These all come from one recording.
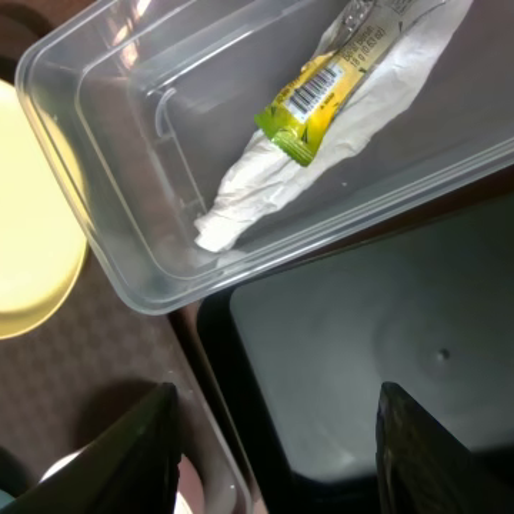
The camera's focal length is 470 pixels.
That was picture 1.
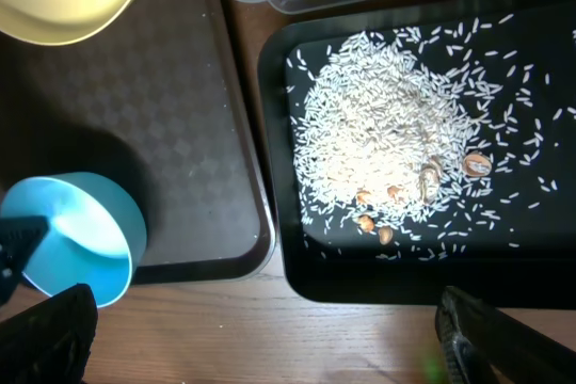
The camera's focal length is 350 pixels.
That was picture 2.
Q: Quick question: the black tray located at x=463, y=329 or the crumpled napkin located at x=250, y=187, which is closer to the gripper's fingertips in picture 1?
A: the crumpled napkin
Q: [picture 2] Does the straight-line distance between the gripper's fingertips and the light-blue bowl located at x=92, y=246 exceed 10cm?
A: yes
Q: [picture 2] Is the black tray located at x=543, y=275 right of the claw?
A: yes
